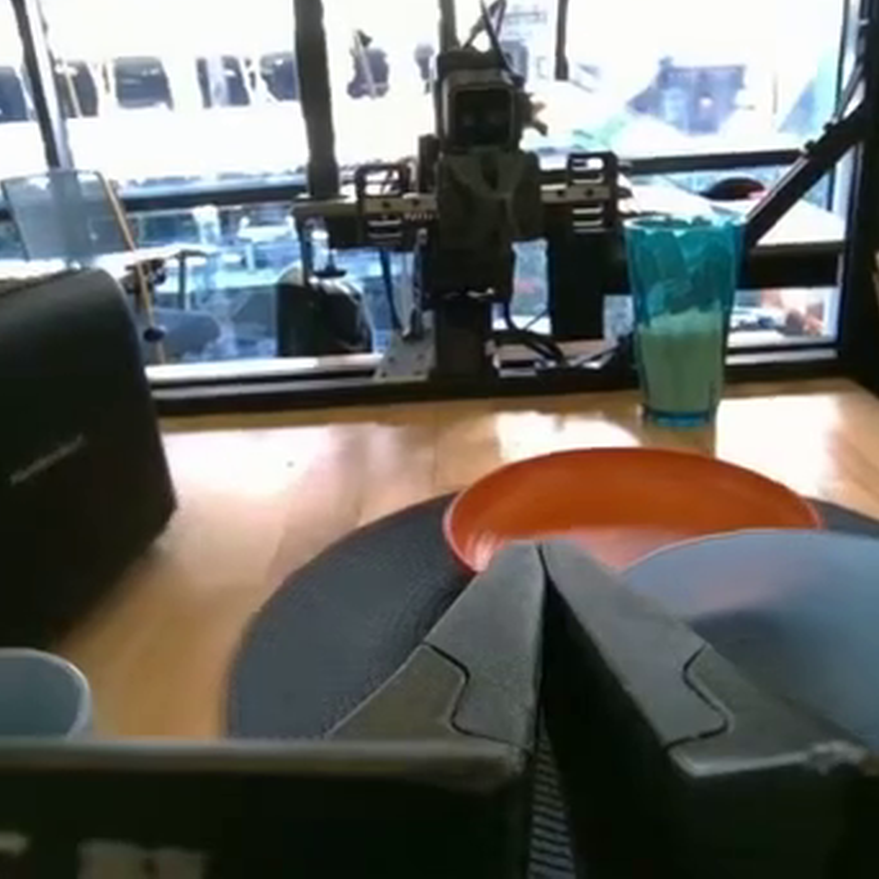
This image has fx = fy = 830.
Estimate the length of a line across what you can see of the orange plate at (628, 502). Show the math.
Real size ~ 20.1 cm
Edges: (448, 511), (810, 505)
Size in pixels = sqrt((810 - 448)**2 + (511 - 505)**2) = 362 px
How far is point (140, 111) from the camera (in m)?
3.241
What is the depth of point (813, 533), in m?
0.343
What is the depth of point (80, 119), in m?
3.232
